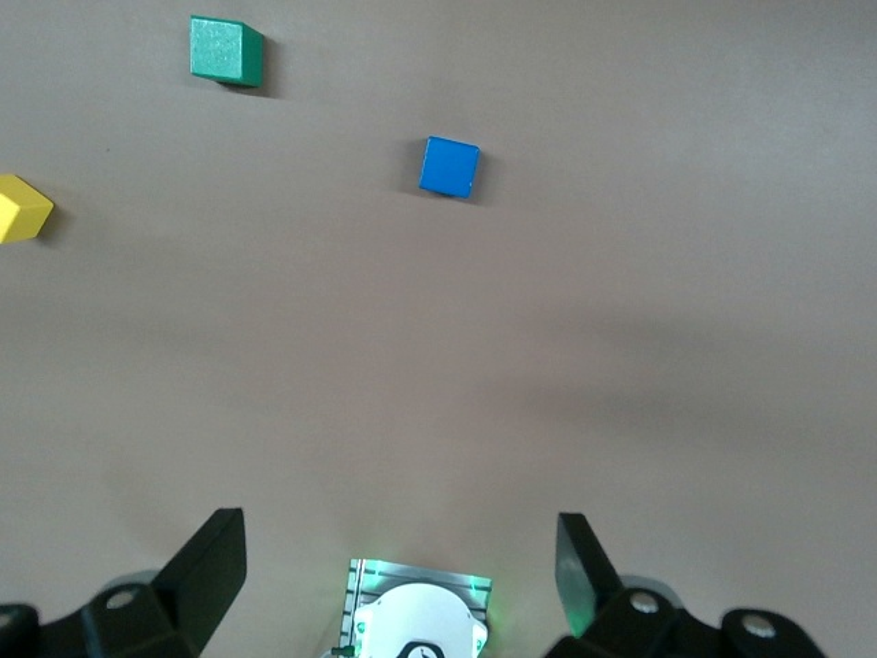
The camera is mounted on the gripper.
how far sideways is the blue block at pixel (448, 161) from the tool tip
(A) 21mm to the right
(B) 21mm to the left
(A) 21mm to the right

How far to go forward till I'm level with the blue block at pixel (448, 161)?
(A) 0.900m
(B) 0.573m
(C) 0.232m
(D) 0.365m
(D) 0.365m

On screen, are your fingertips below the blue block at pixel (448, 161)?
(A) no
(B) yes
(B) yes

